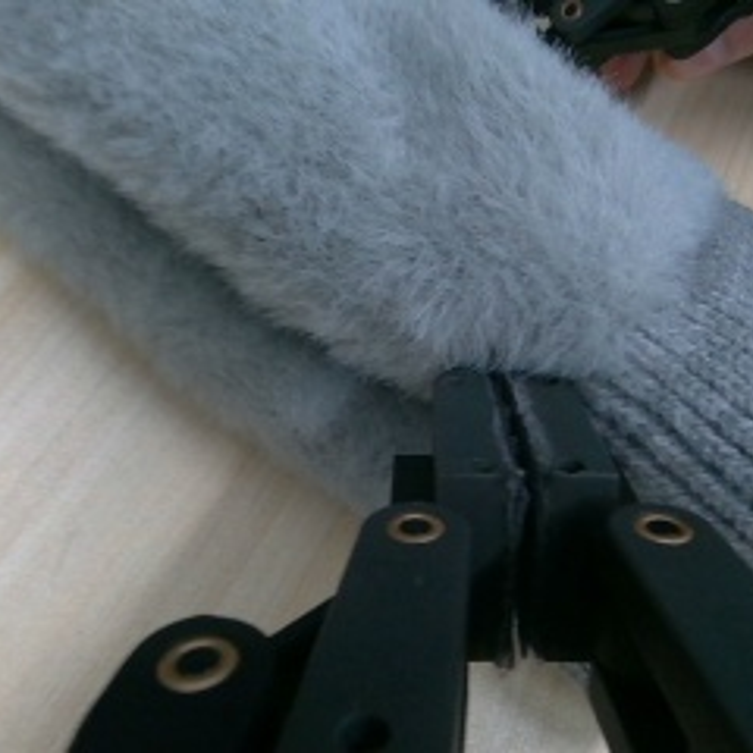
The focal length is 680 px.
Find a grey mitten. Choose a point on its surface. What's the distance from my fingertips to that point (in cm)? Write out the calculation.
Where the fingertips would meet: at (498, 415), depth ≈ 11.2 cm
Grey mitten: at (349, 199), depth ≈ 12.4 cm
Forward = object depth − fingertip depth = 12.4 − 11.2 = 1.2 cm
Right of the fingertips ≈ -2.6 cm
Down from the fingertips ≈ -3.9 cm
Distance = √(forward² + right² + down²) = √(1.2² + (-2.6)² + (-3.9)²) = 4.8 cm
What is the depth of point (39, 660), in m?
0.12
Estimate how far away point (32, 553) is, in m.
0.13
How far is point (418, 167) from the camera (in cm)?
12.4
